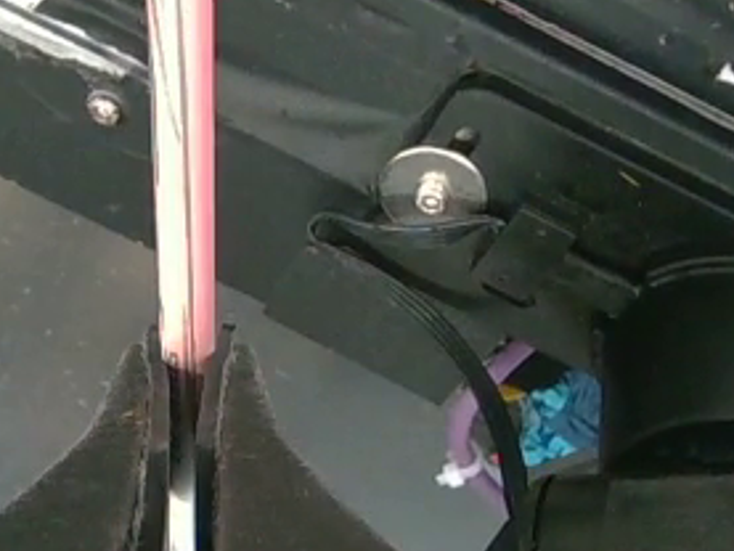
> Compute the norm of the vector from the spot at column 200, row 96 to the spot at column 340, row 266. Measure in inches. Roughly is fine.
Approx. 8 in
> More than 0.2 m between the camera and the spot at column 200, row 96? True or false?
False
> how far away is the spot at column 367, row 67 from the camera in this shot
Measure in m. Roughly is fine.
Approx. 0.27 m
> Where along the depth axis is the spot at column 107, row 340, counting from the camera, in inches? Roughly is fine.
Approx. 14 in
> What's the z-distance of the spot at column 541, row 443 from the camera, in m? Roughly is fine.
Approx. 0.34 m
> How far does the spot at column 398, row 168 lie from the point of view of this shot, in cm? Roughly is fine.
Approx. 29 cm
